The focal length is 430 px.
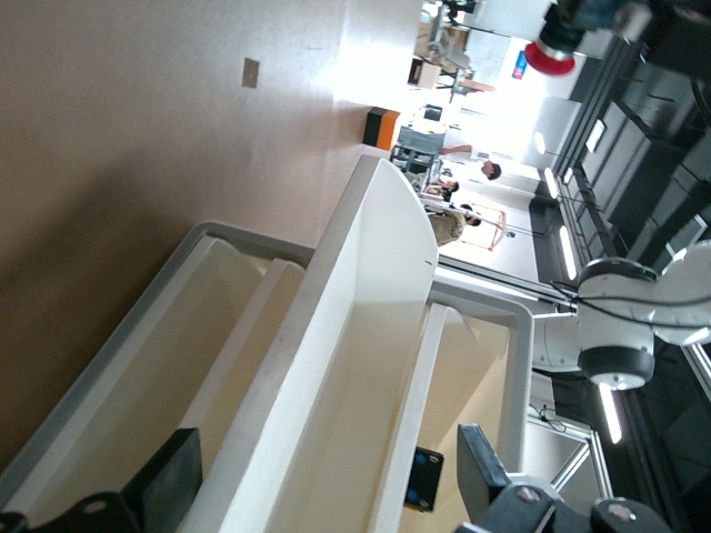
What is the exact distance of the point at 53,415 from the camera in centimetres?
26.5

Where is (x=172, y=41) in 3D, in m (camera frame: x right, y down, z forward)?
(-0.121, -0.149, 0.277)

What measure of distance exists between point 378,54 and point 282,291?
0.692 meters

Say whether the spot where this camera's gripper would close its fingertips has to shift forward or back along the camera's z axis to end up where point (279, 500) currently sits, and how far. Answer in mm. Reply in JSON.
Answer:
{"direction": "forward", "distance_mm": 70}

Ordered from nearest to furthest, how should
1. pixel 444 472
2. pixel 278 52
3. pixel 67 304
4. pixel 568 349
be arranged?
pixel 67 304, pixel 444 472, pixel 278 52, pixel 568 349

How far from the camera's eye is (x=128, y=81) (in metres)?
0.251

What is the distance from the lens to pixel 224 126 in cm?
37.0

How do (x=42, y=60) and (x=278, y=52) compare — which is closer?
(x=42, y=60)

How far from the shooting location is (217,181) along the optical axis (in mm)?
385

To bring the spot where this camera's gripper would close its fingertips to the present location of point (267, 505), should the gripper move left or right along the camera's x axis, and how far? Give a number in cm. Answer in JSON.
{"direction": "left", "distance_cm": 3.2}

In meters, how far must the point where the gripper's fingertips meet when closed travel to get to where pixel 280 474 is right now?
0.065

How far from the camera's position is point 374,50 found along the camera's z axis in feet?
2.703

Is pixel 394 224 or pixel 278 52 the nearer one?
pixel 394 224

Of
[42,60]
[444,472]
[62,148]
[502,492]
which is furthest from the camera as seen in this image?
[444,472]

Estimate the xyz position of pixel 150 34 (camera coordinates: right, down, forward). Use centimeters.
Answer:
(-12.6, -14.3, 25.8)

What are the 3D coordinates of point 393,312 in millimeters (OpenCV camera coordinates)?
(27, 31, 329)

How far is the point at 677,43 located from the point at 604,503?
1.394 ft

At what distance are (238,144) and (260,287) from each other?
0.155 meters

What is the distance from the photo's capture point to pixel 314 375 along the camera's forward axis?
22.4 centimetres

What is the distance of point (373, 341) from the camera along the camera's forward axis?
364 mm

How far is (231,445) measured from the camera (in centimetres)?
13.7

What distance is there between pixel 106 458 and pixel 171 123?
0.746ft

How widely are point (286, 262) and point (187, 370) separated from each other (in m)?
0.111

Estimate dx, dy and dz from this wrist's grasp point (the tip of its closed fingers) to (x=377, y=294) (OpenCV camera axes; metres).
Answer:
(0.023, -0.045, 0.148)

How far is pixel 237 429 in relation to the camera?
14.0 centimetres

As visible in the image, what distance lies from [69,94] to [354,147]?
2.331 ft
